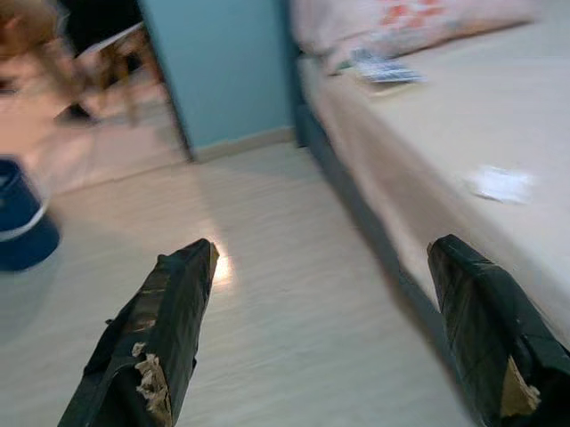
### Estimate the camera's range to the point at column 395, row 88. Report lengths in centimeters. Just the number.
82.3

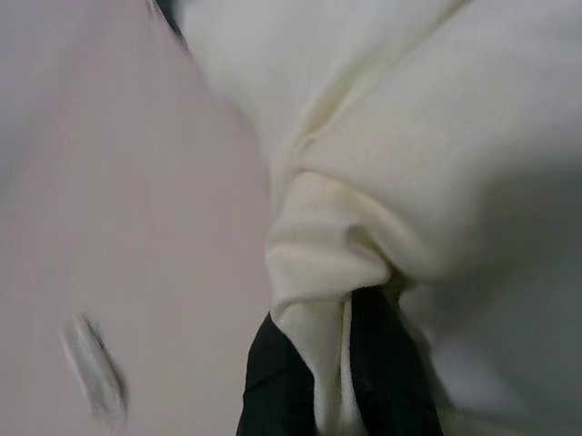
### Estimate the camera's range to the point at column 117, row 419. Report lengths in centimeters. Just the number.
29.6

